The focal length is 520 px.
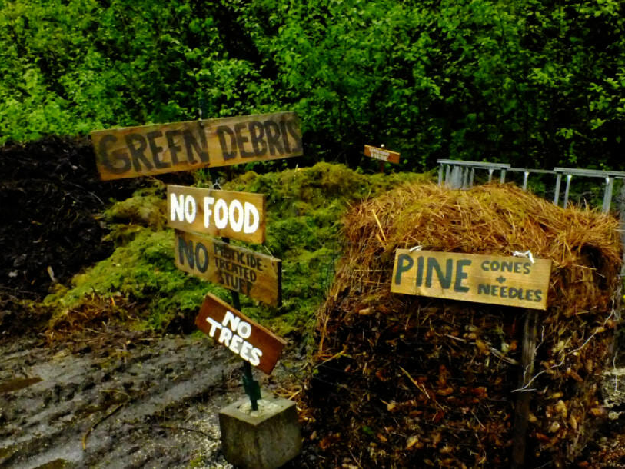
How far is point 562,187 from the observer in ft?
32.4

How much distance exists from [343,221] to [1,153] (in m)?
7.10

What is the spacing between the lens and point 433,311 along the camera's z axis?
105 inches

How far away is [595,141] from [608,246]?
7.72 metres

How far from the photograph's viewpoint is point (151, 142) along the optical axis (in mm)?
2908

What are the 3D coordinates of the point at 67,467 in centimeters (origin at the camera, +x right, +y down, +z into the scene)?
(-160, 151, 337)

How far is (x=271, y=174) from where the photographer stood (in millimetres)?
7507

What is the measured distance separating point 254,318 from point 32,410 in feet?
6.98

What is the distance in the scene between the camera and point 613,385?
166 inches

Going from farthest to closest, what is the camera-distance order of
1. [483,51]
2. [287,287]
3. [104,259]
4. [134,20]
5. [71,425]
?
1. [134,20]
2. [483,51]
3. [104,259]
4. [287,287]
5. [71,425]

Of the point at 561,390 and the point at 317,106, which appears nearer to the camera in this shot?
the point at 561,390

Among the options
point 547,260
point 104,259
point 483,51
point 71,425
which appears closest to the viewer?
point 547,260

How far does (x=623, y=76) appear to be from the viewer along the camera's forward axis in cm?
801

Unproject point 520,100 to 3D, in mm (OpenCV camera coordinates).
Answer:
(3711, -2398, 9261)

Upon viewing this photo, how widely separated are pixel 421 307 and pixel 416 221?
1.57 feet

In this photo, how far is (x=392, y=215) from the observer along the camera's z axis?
9.88 ft

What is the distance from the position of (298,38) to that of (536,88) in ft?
13.8

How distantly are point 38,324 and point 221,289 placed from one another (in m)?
2.08

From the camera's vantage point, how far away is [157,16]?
10982mm

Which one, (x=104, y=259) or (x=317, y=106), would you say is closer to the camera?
(x=104, y=259)

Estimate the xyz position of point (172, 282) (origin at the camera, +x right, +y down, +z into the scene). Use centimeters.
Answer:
(-160, 55, 592)

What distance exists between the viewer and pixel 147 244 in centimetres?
655

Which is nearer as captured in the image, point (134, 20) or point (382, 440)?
point (382, 440)
